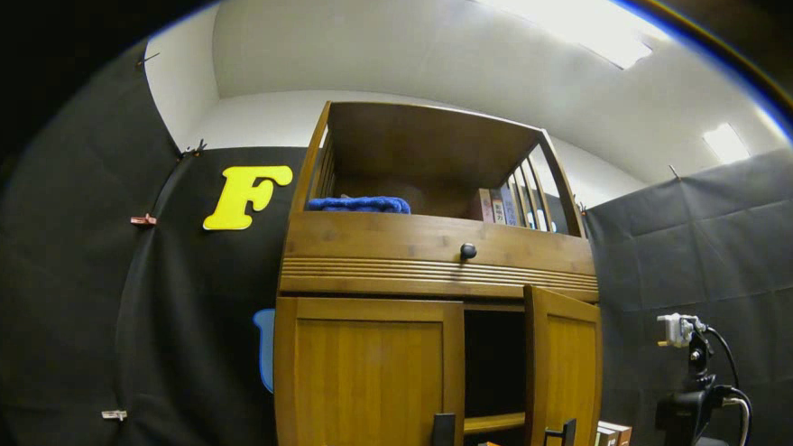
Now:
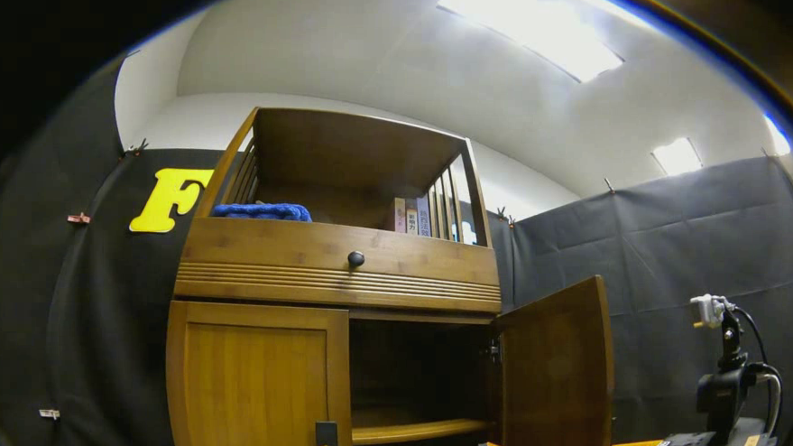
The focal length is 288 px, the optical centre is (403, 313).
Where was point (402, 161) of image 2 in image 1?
[482, 151]
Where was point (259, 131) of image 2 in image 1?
[333, 126]
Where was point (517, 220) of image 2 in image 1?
[588, 208]
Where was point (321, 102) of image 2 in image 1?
[377, 96]
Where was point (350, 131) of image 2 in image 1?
[427, 123]
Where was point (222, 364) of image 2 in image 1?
[335, 359]
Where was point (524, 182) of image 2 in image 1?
[591, 170]
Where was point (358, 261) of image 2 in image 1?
[470, 253]
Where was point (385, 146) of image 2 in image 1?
[464, 138]
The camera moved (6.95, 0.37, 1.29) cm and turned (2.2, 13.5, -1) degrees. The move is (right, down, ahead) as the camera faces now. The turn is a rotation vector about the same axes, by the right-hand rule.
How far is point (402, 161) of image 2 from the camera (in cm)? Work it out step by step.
Match in image 1: (482, 151)
Lens distortion: too large to triangulate
Depth by eye ≈ 76.4 cm
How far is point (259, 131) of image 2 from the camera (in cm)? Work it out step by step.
Match in image 1: (333, 126)
Lens distortion: too large to triangulate
Depth by eye ≈ 57.3 cm
